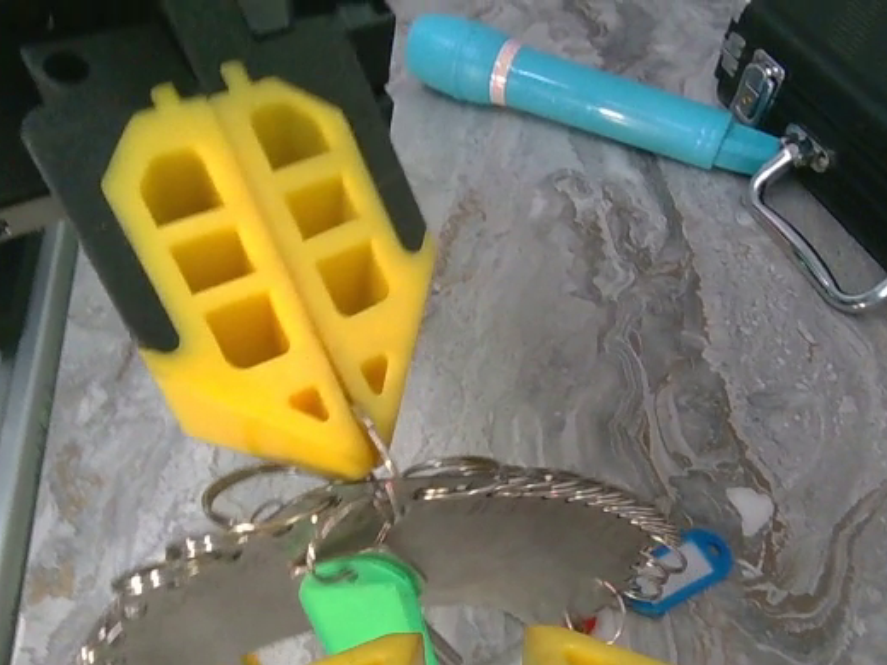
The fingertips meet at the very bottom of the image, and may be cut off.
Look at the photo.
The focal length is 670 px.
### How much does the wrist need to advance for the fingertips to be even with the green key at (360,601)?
I'd say 1 inch.

